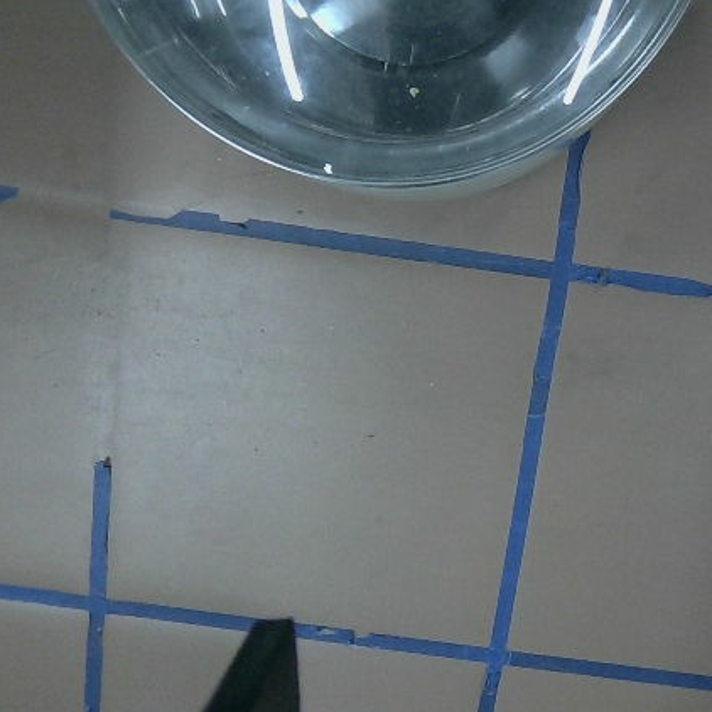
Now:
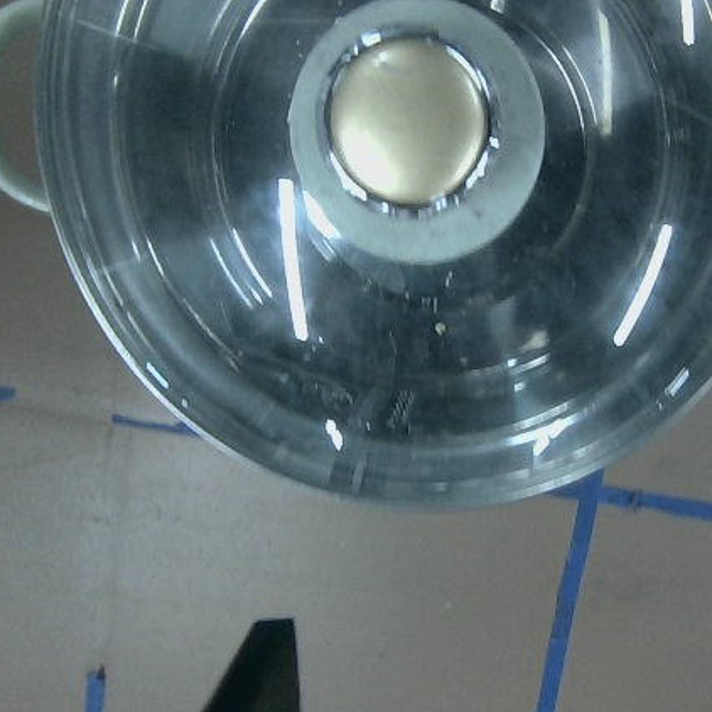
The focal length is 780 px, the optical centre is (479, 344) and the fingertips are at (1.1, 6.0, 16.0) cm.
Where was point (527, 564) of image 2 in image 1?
[504, 342]
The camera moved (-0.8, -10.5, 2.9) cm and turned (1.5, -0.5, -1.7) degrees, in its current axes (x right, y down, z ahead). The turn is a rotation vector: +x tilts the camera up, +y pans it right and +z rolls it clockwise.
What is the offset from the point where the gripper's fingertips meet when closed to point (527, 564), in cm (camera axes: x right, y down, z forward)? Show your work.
Same point in image 1: (504, 342)
Lens distortion: small
Without the rotation = (504, 342) rotated by (-1.5, 0.5, 1.7) degrees = (511, 363)
Parallax in y = 363 − 564 = -201 px
Pixels from centre = 363 − 344 = 19 px
Depth = (focal length × move down − pixels from centre × move ahead) / parallax = (780 × (-10.5) − 19 × 2.9) / (-201) = (-8190 − 55.1) / (-201) = -8245.1 / (-201) = 41.0 cm
Right of the camera = (x − centre x) × depth / focal length = (527 − 479) × 41.0 / 780 = 2.5 cm
Down from the camera = (y − centre y) × depth / focal length = (564 − 344) × 41.0 / 780 = 11.6 cm
Offset = (right, down, depth) − fingertips = (2.5, 11.6, 41.0) − (1.1, 6.0, 16.0) = (1.4, 5.6, 25.0) cm
Between the fingers? no
